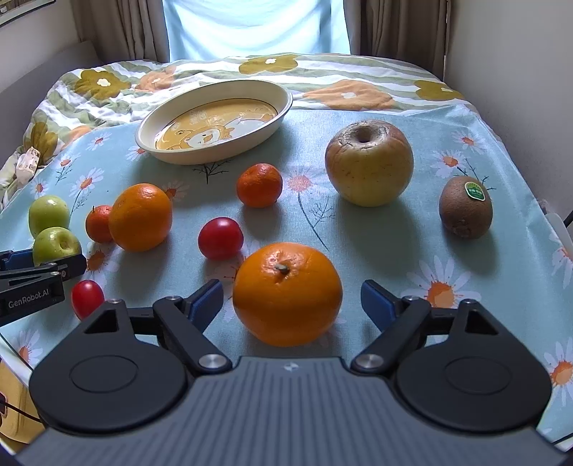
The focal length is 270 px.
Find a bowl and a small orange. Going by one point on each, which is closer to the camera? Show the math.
Bowl: at (203, 136), depth ≈ 30.8 cm
Small orange: at (287, 288), depth ≈ 11.6 cm
Depths: 11.6 < 30.8
Closer: small orange
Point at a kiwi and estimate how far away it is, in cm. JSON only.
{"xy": [466, 215], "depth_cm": 17.5}
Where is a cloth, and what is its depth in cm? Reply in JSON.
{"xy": [516, 269], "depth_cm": 16.5}
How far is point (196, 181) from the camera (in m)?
0.261
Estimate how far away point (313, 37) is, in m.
1.317
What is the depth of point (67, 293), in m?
0.177
